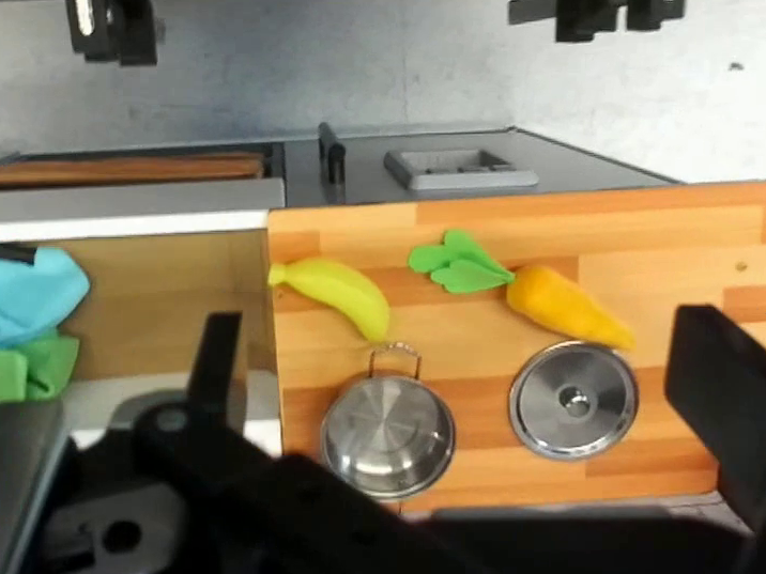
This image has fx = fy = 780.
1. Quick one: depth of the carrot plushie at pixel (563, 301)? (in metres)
Close to 0.549 metres.
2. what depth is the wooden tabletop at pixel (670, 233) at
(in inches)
Roughly 22.3 inches.
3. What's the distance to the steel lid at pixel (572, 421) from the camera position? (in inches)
It's roughly 23.5 inches from the lens.
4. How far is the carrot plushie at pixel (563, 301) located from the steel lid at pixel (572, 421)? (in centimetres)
I get 10.9 centimetres.
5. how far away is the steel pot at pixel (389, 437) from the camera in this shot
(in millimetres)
594 millimetres, roughly.
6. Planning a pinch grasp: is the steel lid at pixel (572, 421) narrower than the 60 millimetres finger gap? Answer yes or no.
no
